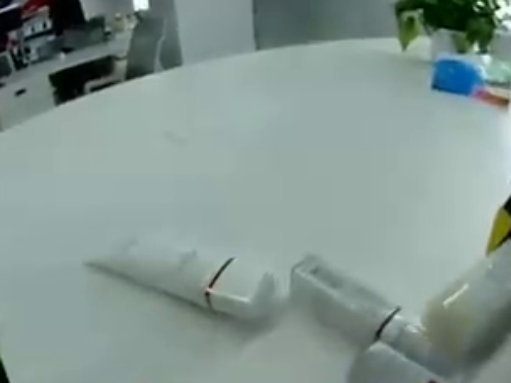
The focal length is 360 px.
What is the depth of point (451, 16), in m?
0.83
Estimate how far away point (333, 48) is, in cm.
121.8
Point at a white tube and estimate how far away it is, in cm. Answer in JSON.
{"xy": [230, 285], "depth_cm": 24.6}
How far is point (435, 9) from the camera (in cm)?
84.6
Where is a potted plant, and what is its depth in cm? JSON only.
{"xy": [447, 4], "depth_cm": 80.9}
